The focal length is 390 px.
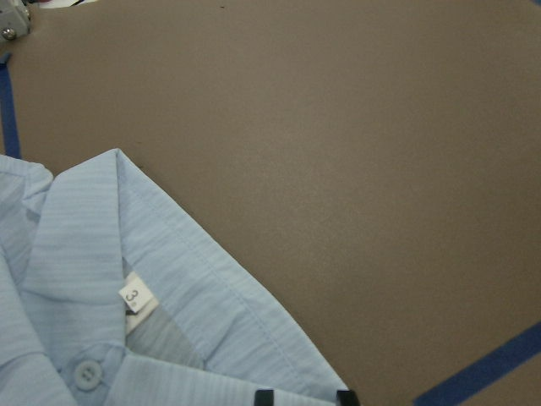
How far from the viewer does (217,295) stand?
18.8 cm

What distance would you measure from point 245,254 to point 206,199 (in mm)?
44

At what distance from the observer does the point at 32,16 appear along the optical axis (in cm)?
34.1

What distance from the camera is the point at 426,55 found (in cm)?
28.0

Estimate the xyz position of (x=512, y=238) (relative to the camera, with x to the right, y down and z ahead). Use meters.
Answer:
(0.122, 0.019, 0.197)

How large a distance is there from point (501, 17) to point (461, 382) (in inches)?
10.73

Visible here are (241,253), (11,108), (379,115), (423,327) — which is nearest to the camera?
(423,327)

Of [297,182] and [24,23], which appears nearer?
[297,182]

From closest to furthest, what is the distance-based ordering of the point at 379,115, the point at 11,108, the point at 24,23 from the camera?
1. the point at 379,115
2. the point at 11,108
3. the point at 24,23

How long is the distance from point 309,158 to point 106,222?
122 millimetres

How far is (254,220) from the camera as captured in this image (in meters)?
0.216

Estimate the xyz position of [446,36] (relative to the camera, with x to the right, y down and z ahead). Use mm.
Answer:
(130, -122, 290)

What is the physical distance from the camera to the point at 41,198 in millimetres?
232

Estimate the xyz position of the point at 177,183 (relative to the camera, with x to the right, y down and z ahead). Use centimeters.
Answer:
(-5.7, -1.1, 23.6)

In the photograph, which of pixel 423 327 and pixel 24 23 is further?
pixel 24 23

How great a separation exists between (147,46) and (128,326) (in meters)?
0.227

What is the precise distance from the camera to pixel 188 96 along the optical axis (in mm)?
277

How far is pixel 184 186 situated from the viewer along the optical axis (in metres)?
0.234

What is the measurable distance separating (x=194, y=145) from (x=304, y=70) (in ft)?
0.323

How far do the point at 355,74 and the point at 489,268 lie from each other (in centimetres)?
15.6

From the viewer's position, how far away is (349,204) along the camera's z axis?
21.6 centimetres

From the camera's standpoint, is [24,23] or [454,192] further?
[24,23]

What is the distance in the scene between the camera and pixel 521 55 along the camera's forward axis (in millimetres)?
272
